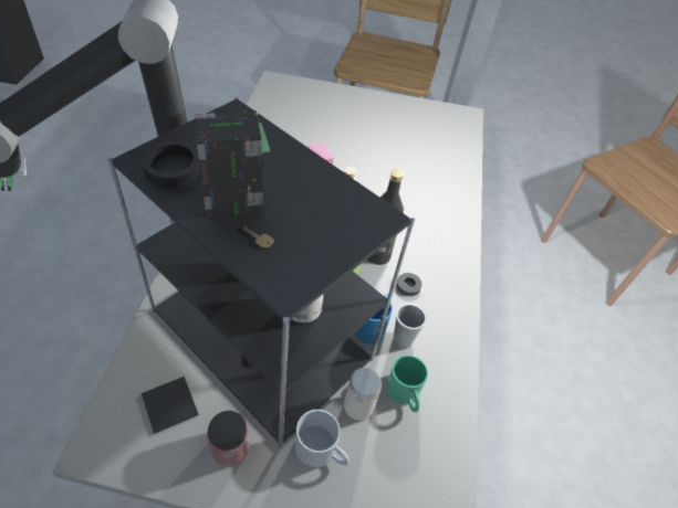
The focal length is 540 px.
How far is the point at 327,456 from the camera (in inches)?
42.58

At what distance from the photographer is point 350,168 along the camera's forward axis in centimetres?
136.5

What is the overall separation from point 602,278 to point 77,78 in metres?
2.197

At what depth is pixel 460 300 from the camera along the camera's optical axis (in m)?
1.421

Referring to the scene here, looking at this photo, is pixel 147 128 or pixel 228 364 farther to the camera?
pixel 147 128

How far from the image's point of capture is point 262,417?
1152mm

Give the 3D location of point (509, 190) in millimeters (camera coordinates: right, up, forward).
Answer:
(839, 314, 2694)

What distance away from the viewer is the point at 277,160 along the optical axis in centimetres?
97.5

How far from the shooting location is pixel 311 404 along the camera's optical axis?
3.880 feet

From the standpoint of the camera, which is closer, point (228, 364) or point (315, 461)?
point (315, 461)

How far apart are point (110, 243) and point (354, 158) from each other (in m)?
1.165

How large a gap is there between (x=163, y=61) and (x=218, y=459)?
780 mm

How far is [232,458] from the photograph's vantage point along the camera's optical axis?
106.2 centimetres

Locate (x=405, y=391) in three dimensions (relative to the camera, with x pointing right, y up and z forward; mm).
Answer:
(142, -296, 1172)

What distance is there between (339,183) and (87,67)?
49.5 cm

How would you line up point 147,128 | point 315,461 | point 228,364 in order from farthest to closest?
point 147,128 > point 228,364 > point 315,461

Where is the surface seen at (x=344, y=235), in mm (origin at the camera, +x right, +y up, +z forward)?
(9, 30, 873)

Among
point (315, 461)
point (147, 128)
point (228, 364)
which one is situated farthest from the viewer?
point (147, 128)

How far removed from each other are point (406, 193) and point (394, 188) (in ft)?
1.275

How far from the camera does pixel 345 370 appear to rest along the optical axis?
1244mm

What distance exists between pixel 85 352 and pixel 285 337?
1.417 m

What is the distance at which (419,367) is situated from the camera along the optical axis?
1213 mm
